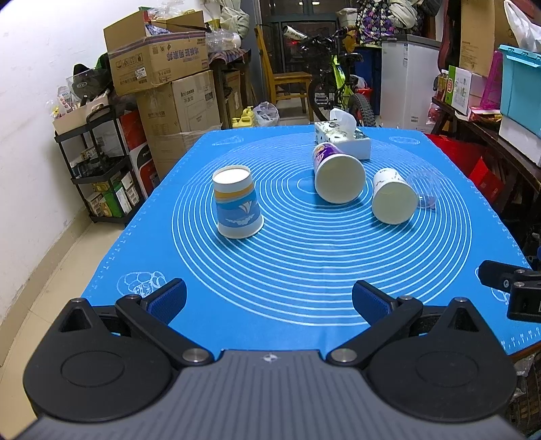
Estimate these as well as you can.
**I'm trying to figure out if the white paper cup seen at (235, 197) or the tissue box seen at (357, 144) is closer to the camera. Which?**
The white paper cup sits closer.

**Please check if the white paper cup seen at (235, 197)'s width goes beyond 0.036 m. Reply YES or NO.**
YES

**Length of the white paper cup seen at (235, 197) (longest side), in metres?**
Maybe 0.101 m.

